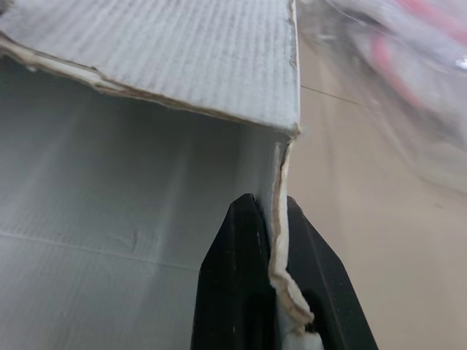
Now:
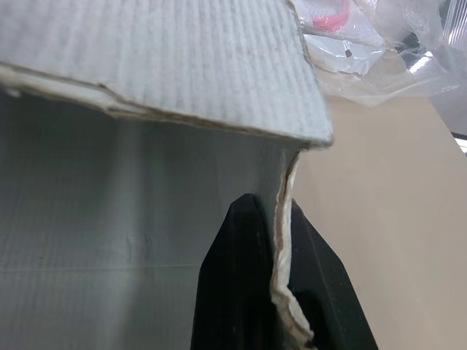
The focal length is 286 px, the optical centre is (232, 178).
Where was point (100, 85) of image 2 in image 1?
moved
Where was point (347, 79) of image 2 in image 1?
out of view
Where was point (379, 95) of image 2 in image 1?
out of view
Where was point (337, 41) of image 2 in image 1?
out of view
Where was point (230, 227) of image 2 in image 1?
on the gripper
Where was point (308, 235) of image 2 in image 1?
on the gripper
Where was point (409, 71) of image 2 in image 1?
out of view
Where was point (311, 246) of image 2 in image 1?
on the gripper
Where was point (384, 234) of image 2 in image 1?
out of view
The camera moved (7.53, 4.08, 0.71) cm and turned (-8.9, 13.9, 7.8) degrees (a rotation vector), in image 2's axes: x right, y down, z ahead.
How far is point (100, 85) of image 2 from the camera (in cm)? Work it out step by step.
Same point in image 1: it moved, so can't triangulate
Estimated depth ≈ 6.7 cm
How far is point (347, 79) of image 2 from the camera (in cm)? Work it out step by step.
Same point in image 1: out of view, so can't triangulate
Estimated depth ≈ 25.7 cm
